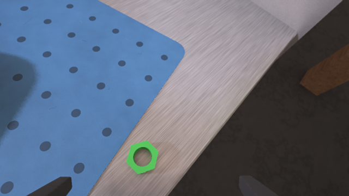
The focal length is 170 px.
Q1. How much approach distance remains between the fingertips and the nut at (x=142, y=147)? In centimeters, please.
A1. 5.0 cm

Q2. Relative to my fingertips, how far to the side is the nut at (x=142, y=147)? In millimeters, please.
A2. 17 mm left

